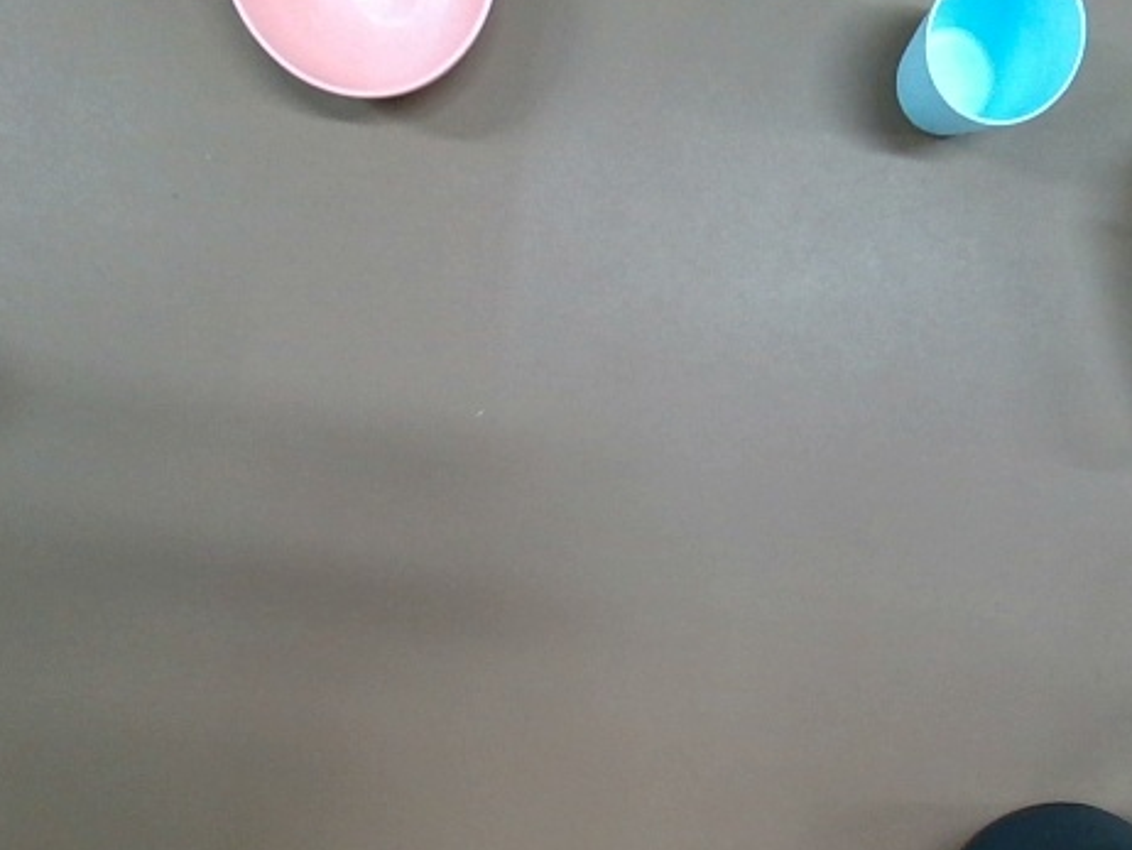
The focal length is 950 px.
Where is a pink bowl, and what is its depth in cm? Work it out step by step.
Location: (358, 30)
Opposite edges: (253, 33), (476, 33)
Apparent size = 476 − 253 = 223 px
Actual size ≈ 11.1 cm
Distance = focal length × actual size ÷ apparent size = 950 × 11.1 ÷ 223 = 47.3 cm
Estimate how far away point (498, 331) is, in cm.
55.2
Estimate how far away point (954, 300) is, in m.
0.553
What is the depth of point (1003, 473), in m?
0.579
